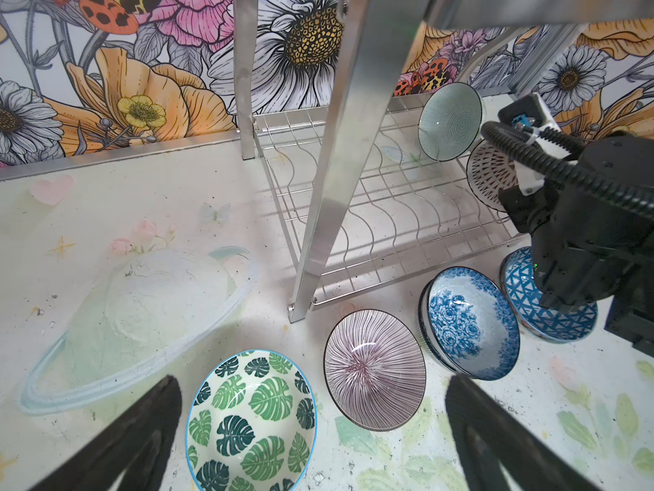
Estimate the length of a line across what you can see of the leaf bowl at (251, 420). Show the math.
Physical size ~ 12.3 cm
Edge pixels: (188, 420), (318, 420)
Apparent size = 318 - 188 = 130 px
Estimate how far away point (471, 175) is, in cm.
44.4
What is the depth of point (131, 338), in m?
0.327
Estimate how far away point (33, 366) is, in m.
0.302
